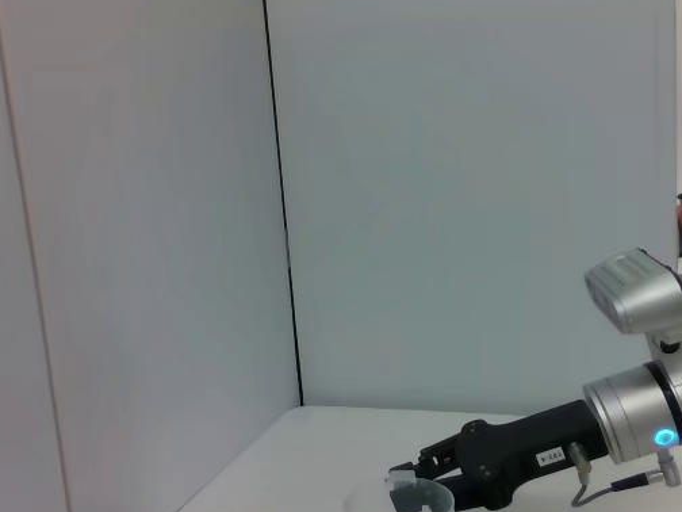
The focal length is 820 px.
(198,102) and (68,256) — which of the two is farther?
(198,102)

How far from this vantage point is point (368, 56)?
845 millimetres

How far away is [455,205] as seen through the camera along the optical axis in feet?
2.77

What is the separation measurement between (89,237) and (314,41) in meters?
0.38

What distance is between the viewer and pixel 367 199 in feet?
2.87

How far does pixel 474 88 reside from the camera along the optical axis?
2.676 ft

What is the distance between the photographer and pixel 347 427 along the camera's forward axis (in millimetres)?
858

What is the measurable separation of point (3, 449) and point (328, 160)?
18.75 inches

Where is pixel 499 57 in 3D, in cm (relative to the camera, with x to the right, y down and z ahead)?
(15.3, -19.1, 80.2)

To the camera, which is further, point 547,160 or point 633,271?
point 547,160

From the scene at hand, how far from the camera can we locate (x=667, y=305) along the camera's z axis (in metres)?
0.50

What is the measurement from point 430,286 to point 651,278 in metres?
0.38

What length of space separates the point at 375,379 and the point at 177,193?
33.4cm

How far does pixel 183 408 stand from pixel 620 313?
37.7cm

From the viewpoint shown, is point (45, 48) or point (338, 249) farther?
point (338, 249)

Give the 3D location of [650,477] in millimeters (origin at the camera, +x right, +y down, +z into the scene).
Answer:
(245, 176, 662)

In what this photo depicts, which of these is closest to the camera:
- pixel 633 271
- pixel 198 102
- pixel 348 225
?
pixel 633 271

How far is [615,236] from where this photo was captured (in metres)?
0.80

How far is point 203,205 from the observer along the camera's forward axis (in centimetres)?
74.3

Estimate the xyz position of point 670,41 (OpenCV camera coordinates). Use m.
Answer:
(0.294, -0.192, 0.752)

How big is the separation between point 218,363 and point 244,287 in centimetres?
8.9

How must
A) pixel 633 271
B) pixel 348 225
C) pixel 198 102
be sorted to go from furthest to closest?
1. pixel 348 225
2. pixel 198 102
3. pixel 633 271

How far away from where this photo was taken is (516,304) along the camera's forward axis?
33.19 inches
